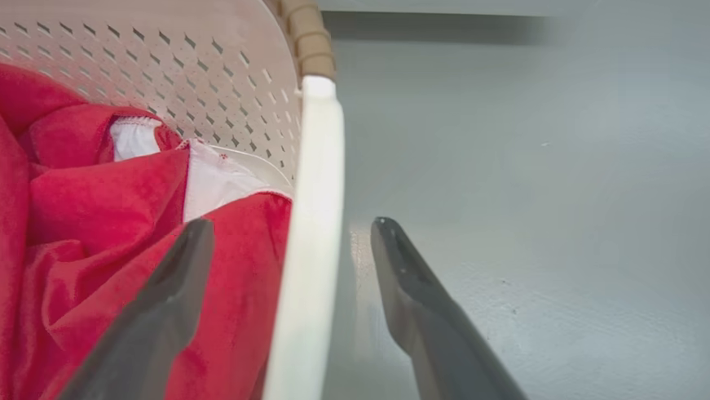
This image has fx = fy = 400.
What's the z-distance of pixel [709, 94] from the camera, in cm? ~30.6 centimeters
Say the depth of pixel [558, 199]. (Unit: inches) ~11.2 inches
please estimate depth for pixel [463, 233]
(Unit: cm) ~27.9 centimeters
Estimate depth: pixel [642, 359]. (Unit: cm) ~25.2 centimeters
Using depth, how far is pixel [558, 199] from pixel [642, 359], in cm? ~10.7 centimeters
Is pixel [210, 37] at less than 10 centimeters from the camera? no
